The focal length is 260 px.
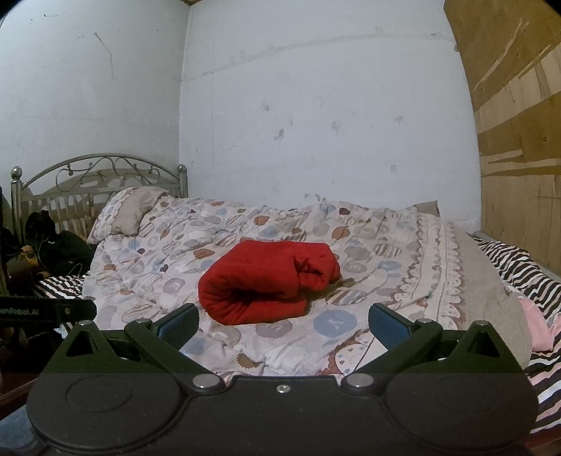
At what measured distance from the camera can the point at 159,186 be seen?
1.922 metres

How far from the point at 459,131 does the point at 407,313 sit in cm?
161.0

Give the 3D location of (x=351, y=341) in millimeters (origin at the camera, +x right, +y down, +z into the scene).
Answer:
(83, 125, 301)

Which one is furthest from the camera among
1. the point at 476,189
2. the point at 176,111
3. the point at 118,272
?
the point at 176,111

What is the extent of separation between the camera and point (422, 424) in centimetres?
3.4

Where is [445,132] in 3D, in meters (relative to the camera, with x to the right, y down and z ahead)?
(1.054, -0.712, 1.373)

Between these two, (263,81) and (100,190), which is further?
(263,81)

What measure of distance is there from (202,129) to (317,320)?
2099 mm

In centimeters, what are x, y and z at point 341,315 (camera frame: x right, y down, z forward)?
(9.1, 11.8, 39.8)

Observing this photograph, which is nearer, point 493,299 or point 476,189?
point 493,299

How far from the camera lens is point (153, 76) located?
170.2 centimetres

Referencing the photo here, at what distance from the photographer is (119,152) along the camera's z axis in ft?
5.001

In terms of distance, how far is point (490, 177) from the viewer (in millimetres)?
1151

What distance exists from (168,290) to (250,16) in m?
2.363

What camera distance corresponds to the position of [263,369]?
31.2 centimetres

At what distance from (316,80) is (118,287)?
5.793ft

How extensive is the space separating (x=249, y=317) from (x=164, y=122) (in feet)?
6.976

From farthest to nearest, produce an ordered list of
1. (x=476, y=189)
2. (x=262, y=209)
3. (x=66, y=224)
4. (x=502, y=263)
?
(x=476, y=189) → (x=66, y=224) → (x=262, y=209) → (x=502, y=263)

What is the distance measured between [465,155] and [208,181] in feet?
6.483

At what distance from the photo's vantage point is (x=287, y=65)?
166.5 cm

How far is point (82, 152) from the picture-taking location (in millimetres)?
1241

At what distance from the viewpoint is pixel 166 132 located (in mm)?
1955

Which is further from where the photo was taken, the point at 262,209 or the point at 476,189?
the point at 476,189
